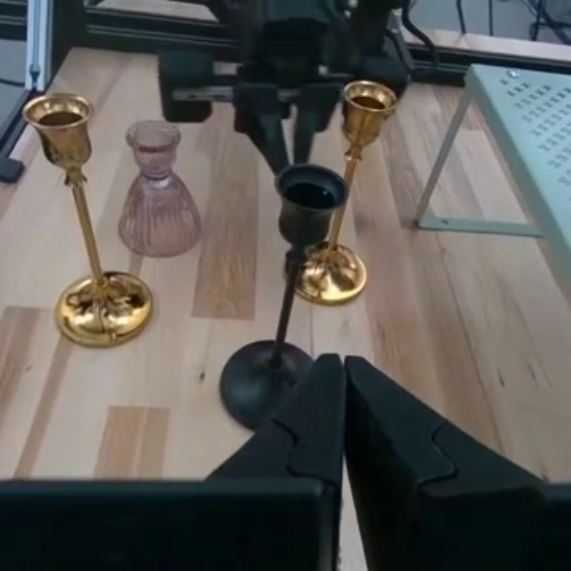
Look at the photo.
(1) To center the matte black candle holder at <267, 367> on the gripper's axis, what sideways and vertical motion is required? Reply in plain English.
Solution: Aligning the claw with the matte black candle holder at <267, 367> in gripper coordinates takes 2.9 centimetres to the left and 11.1 centimetres down.
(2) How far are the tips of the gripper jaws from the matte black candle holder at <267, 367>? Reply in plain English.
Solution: The gap from the gripper tips to the matte black candle holder at <267, 367> is around 23.4 centimetres.
